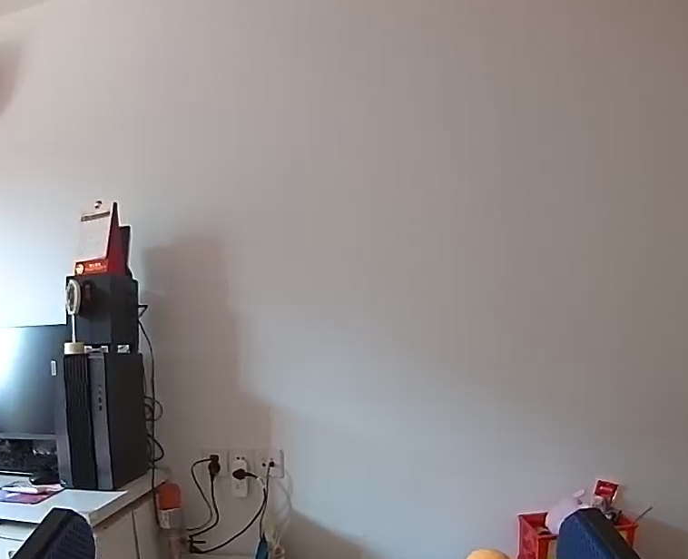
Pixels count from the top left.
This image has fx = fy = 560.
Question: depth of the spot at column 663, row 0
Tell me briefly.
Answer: I'd estimate 1.88 meters.

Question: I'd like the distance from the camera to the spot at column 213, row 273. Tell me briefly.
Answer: Around 1.73 meters.

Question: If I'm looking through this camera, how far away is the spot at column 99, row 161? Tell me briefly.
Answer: 1.82 meters, roughly.

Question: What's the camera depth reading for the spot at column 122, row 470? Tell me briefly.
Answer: Roughly 1.38 meters.

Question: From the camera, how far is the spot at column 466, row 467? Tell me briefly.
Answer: Maybe 1.61 meters.

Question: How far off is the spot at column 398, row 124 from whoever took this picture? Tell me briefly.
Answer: 1.80 meters, roughly.

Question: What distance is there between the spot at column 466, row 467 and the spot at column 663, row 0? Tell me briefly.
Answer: Roughly 2.06 meters.

